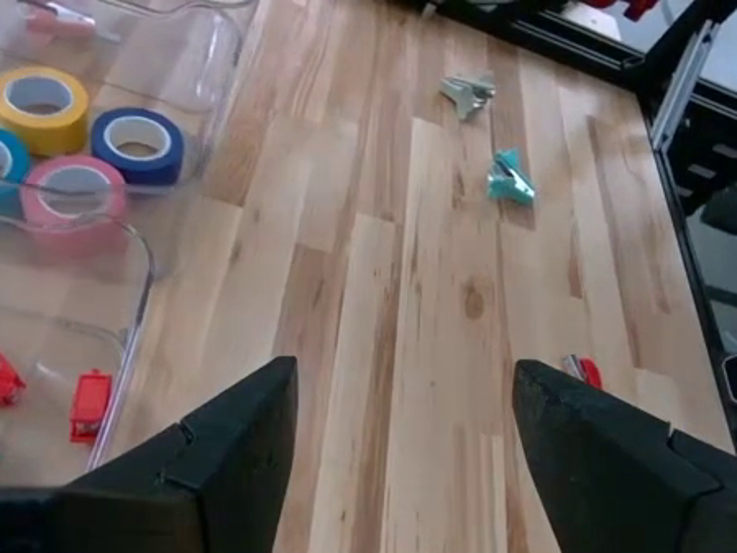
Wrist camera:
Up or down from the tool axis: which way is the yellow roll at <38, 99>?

The gripper should go up.

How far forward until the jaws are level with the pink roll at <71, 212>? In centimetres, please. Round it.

24 cm ahead.

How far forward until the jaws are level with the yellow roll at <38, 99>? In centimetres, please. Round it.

31 cm ahead.

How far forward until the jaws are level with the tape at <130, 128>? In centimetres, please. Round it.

31 cm ahead.

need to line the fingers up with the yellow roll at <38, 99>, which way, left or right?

I'm going with left.

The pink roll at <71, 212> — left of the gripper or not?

Yes.

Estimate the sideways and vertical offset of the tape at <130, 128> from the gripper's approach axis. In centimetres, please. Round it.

Move the gripper 18 cm left and 4 cm up.

